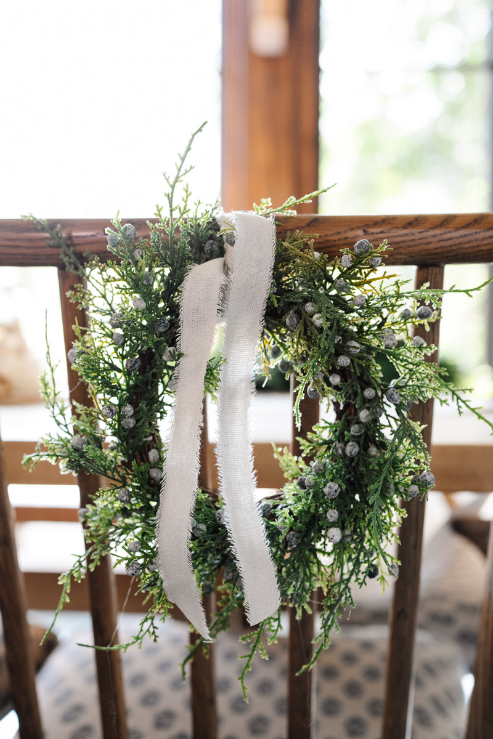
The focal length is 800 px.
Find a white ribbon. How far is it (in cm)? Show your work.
Pixel: (230, 422)
Endpoints: (207, 638), (236, 213)
Size in pixels = sqrt((236 - 207)**2 + (638 - 213)**2) = 426 px
Actual size ~ 25.9 cm
Depth = focal length * actual size / size in pixels = 800 * 25.9 / 426 = 48.6 cm
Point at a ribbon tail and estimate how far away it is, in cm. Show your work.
Pixel: (237, 411)
Endpoints: (243, 213), (252, 624)
Size in pixels = sqrt((252 - 243)**2 + (624 - 213)**2) = 411 px
Actual size ~ 25.1 cm
Depth = focal length * actual size / size in pixels = 800 * 25.1 / 411 = 48.9 cm
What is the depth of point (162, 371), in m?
0.493
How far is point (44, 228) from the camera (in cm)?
51.8
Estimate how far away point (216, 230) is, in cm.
49.8
